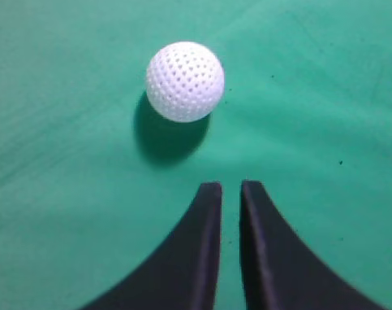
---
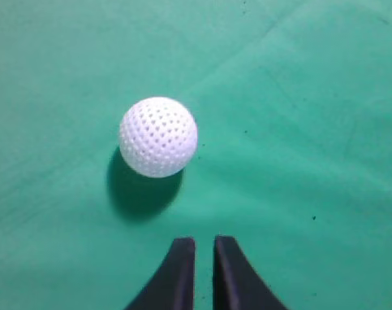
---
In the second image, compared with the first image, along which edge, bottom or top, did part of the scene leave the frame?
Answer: bottom
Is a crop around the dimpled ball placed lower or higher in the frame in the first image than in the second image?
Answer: higher
